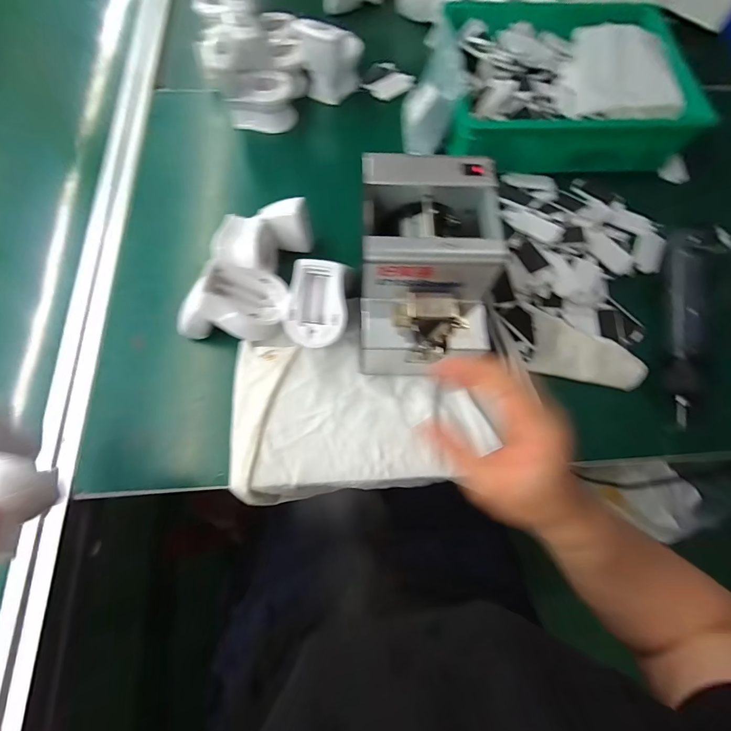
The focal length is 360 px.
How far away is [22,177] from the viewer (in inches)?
64.47

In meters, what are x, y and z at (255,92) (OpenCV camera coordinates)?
(-0.153, -0.380, 0.502)

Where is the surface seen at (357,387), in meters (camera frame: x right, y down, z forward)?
(-0.009, 0.026, 0.413)

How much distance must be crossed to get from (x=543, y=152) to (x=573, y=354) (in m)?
0.289

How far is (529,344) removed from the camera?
42.8cm

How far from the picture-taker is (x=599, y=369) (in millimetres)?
418

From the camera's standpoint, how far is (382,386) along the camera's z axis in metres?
0.418

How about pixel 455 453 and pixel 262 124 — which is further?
pixel 262 124

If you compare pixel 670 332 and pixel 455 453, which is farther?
pixel 670 332

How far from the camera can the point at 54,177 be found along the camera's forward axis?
1683 mm

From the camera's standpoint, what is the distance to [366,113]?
0.587m

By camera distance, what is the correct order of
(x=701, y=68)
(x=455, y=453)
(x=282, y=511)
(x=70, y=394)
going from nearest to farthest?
(x=455, y=453) → (x=70, y=394) → (x=282, y=511) → (x=701, y=68)

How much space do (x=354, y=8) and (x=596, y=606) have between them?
3.034 ft

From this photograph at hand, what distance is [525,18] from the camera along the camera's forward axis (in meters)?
0.554

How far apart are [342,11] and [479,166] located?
1.786 feet

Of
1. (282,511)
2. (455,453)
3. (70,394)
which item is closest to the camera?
(455,453)

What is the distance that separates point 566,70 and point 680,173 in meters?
0.231

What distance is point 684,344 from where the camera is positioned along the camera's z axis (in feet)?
1.373

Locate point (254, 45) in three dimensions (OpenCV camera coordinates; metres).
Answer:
(-0.147, -0.421, 0.475)

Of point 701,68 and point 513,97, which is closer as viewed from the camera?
point 513,97

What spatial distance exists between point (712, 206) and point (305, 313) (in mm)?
678

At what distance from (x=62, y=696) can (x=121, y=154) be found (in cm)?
64.0

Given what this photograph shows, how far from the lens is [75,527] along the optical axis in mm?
361
